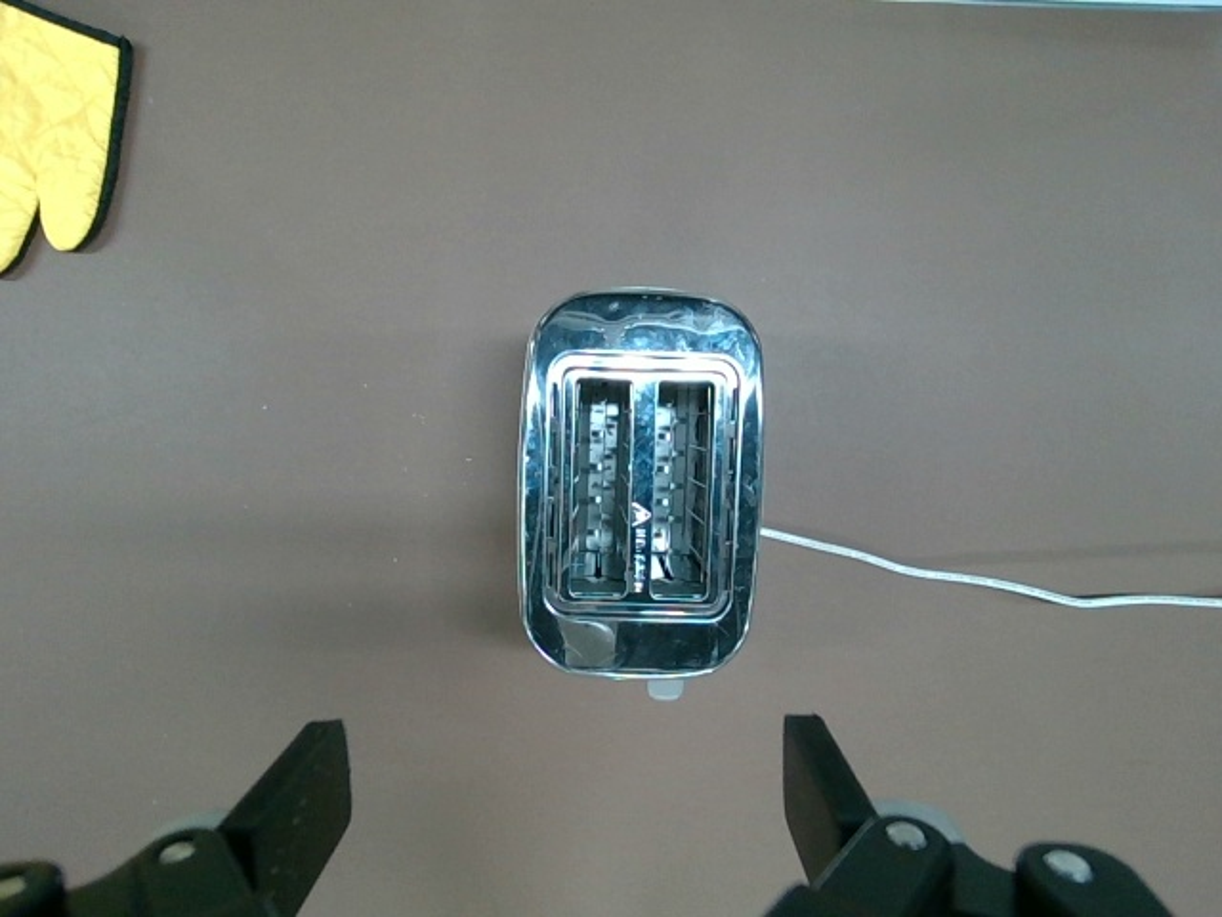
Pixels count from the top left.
The span of the toaster from edge to edge is 0.153 m.
The estimate for the length of the toaster is 0.244 m.
The yellow mitts seen at (48, 134) lie at a distance from the toaster seen at (646, 484) of about 0.572 m.
In camera coordinates, the toaster has a depth of 0.477 m.
